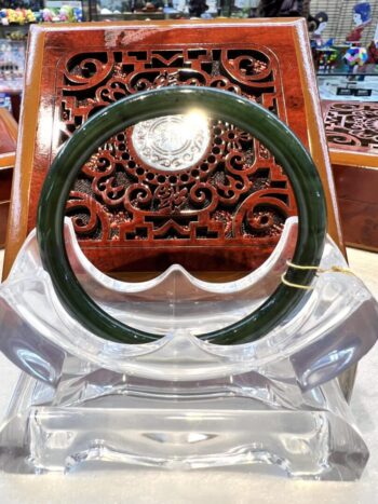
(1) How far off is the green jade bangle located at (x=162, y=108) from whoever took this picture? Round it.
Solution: Its depth is about 19 centimetres.
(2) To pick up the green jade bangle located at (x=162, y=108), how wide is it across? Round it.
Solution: Maybe 7 centimetres.
